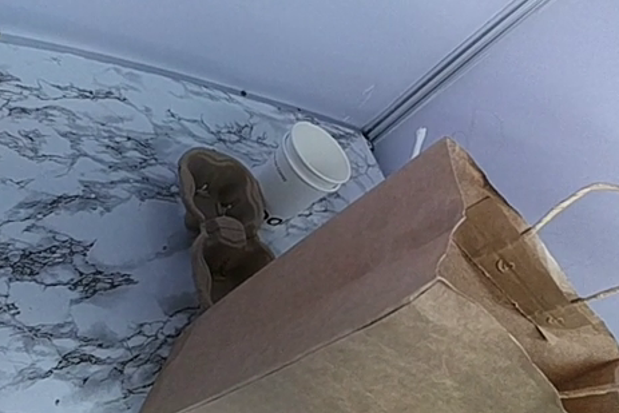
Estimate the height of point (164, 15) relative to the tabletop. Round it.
It's 3 in up.
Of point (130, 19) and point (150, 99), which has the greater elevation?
It's point (130, 19).
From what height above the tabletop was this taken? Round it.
It's 15 in up.
